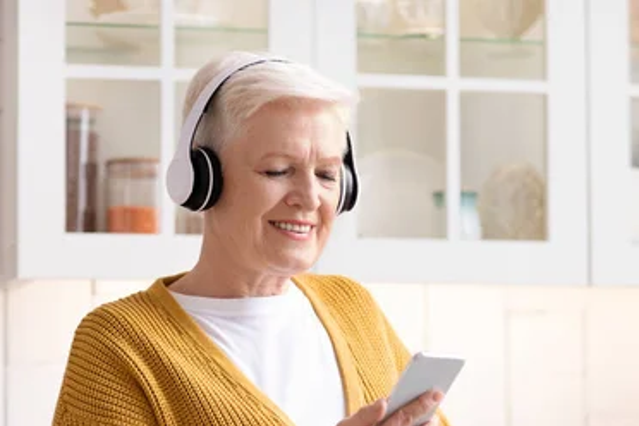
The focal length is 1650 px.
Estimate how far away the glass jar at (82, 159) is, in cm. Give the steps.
Edges: (82, 104), (80, 232)
True size ≈ 20.1 cm
Apparent size = √((82 − 80)² + (232 − 104)²) = 128 px
Distance = focal length × true size / apparent size = 1650 × 20.1 / 128 = 259.1 cm
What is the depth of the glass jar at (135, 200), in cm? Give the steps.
Edges: (131, 157), (131, 233)
True size ≈ 12.0 cm
Apparent size = 233 − 157 = 76 px
Distance = focal length × true size / apparent size = 1650 × 12.0 / 76 = 260.5 cm
